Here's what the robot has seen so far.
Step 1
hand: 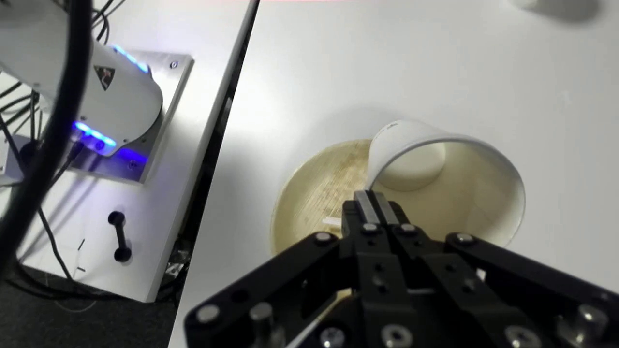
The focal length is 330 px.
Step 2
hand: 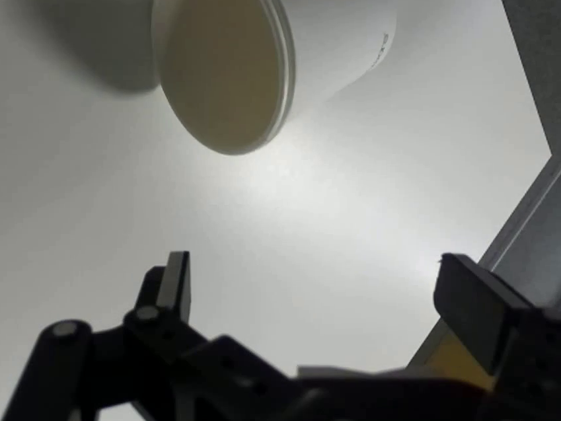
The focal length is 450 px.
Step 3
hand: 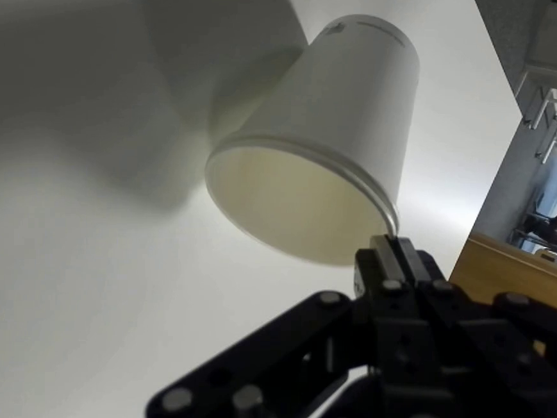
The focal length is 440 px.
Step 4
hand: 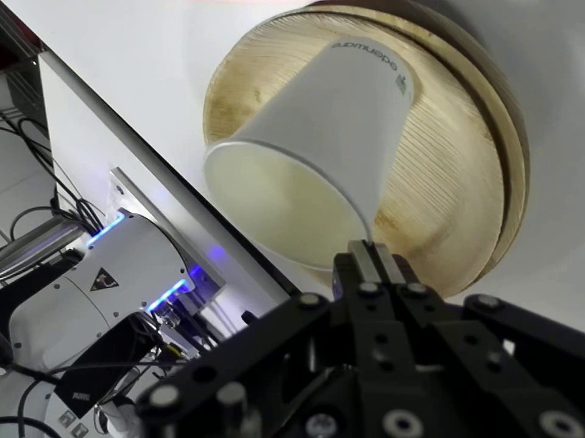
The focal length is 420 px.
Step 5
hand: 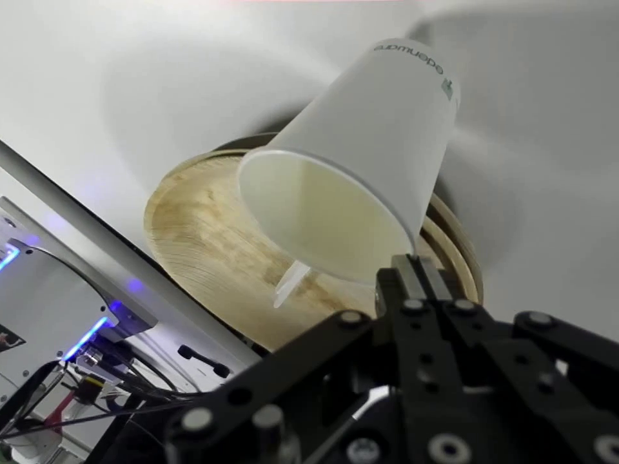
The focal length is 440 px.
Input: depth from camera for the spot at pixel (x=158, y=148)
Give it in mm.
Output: 369
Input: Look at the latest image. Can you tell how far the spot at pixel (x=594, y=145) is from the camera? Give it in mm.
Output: 207
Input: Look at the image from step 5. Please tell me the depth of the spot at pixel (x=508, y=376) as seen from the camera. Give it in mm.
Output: 89
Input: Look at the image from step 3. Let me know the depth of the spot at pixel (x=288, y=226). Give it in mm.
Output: 203
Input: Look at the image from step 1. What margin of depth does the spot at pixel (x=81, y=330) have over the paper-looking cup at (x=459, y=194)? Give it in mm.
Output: 1139
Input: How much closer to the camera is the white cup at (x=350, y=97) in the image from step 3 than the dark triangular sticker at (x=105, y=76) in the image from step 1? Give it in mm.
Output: 328
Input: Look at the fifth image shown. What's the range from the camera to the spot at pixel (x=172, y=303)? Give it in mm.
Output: 581
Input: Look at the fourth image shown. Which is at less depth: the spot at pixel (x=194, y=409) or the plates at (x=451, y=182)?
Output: spot at pixel (x=194, y=409)
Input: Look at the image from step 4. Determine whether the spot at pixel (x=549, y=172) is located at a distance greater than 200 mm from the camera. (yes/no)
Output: yes
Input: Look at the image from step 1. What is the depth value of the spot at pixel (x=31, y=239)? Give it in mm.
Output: 575
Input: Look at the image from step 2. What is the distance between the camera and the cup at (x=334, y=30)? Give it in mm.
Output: 168
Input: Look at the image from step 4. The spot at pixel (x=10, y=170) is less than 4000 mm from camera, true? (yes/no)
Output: yes
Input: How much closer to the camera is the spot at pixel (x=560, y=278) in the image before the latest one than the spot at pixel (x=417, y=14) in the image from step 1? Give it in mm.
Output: 265
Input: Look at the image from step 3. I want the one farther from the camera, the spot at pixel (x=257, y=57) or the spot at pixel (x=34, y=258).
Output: spot at pixel (x=257, y=57)
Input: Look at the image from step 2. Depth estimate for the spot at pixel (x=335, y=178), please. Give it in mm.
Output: 344
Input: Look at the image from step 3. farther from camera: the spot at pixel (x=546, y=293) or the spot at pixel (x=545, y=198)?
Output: spot at pixel (x=545, y=198)
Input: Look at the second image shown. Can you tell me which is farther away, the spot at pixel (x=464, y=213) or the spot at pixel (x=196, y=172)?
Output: spot at pixel (x=464, y=213)
